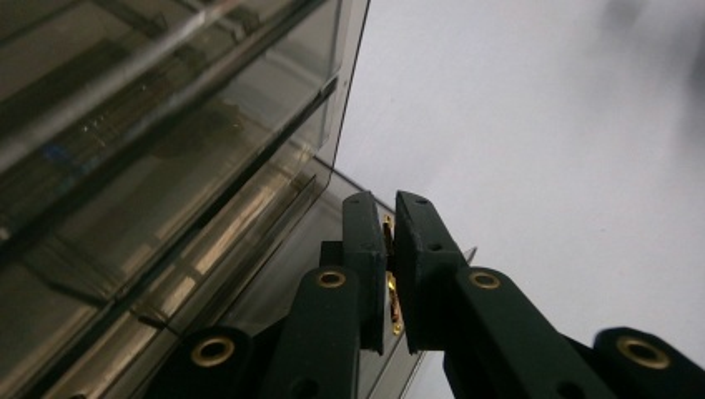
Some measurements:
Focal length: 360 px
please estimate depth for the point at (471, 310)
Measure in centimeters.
Approx. 6 cm

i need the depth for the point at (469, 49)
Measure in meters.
Approx. 0.22 m

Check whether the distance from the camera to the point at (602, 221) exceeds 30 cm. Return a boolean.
False

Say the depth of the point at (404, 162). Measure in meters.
Approx. 0.18 m

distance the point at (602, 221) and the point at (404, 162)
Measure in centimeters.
Approx. 11 cm

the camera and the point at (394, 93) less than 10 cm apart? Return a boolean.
False

